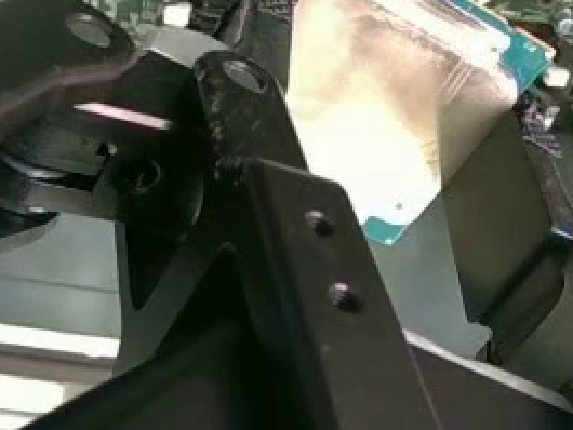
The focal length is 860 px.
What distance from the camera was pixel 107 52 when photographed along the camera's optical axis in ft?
0.34

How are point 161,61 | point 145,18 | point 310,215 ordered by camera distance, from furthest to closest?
point 145,18, point 161,61, point 310,215

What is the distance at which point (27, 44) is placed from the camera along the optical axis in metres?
0.10

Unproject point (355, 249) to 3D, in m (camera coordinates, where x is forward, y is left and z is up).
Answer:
(0.086, -0.007, -0.003)

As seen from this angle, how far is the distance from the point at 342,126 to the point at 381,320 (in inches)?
2.75

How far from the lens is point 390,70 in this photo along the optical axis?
0.14 metres

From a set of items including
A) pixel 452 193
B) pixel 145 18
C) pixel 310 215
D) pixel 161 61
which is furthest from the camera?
pixel 145 18

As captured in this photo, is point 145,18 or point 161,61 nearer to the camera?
point 161,61

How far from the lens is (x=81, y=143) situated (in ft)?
0.34

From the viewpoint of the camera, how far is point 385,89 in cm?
14.0

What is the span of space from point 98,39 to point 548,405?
6.6cm

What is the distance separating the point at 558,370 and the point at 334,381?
0.04m

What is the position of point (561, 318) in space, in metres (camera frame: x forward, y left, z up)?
(0.109, -0.035, -0.013)

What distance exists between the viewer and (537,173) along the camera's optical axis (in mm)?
129

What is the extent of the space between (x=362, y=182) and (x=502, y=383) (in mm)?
66

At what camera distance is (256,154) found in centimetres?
9.8

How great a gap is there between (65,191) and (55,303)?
141 mm

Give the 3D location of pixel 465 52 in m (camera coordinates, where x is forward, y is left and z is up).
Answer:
(0.136, -0.029, 0.026)

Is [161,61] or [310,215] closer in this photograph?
[310,215]

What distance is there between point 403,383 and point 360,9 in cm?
7.5

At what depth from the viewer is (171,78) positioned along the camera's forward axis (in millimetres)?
115

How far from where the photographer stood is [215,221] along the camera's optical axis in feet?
0.31
